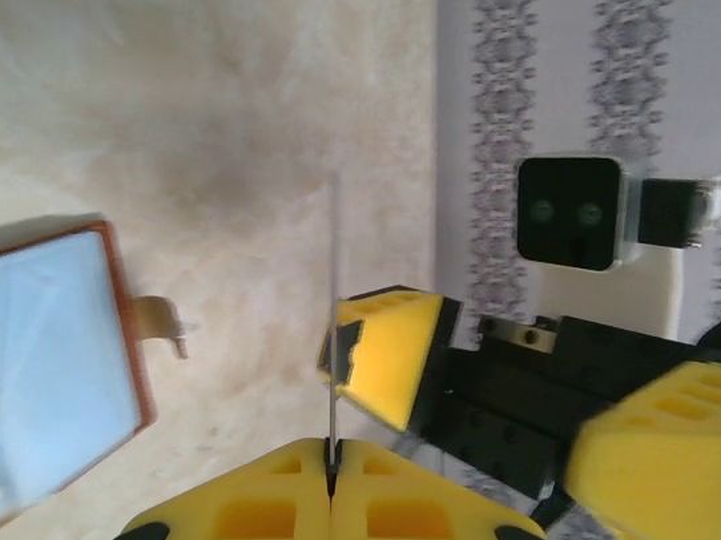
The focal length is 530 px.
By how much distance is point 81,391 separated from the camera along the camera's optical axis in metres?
0.21

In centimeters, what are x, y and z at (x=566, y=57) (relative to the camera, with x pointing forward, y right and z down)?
(60.8, 23.2, -24.1)

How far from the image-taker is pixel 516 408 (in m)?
0.20

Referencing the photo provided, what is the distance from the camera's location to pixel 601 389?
0.18 m

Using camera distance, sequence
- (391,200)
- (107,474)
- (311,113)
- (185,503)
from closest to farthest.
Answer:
(185,503) < (107,474) < (311,113) < (391,200)

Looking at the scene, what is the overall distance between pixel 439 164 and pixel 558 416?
521 millimetres

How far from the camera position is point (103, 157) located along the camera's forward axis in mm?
225

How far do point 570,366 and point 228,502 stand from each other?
6.17 inches

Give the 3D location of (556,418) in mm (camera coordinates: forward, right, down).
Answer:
(193, 71, 54)

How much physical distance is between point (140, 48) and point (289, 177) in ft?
0.46

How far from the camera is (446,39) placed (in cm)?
64.5

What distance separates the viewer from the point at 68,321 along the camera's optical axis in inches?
7.97

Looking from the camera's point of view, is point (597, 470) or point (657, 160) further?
point (657, 160)

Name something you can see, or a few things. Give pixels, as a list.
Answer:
- card (333, 299)

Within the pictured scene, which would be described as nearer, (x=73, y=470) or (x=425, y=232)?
(x=73, y=470)

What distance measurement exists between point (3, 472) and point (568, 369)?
0.689 feet

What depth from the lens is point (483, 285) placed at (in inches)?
27.14

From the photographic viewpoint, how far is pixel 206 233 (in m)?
0.29
